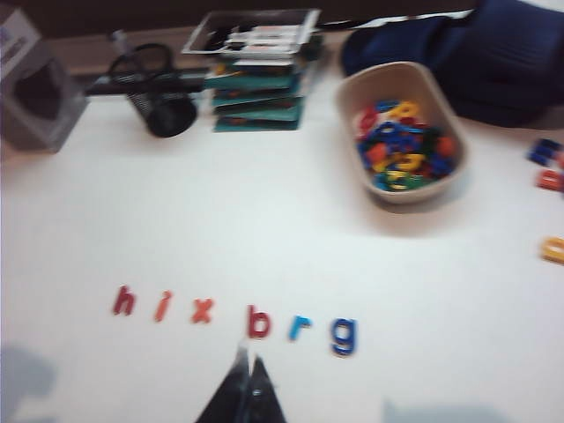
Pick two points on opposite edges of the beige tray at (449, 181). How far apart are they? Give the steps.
True size ≈ 11.1 cm
Edge pixels: (354, 146), (453, 115)
Size in pixels = √((453 - 354)² + (146 - 115)²) = 104 px
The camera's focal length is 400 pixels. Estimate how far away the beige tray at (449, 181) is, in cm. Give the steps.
Depth = focal length × true size / size in pixels = 400 × 11.1 / 104 = 42.7 cm
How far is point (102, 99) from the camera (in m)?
0.687
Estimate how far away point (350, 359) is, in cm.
36.2
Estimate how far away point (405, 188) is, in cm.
42.7
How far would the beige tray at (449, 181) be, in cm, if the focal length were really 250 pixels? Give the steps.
Depth = focal length × true size / size in pixels = 250 × 11.1 / 104 = 26.7 cm
